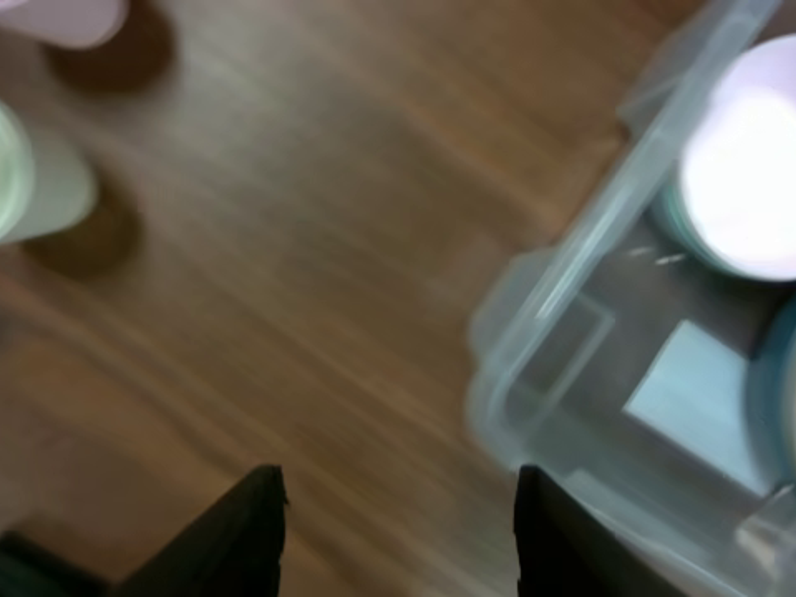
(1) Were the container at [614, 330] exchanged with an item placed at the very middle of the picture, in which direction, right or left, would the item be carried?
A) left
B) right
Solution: B
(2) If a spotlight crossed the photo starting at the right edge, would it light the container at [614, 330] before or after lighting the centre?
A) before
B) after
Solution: A
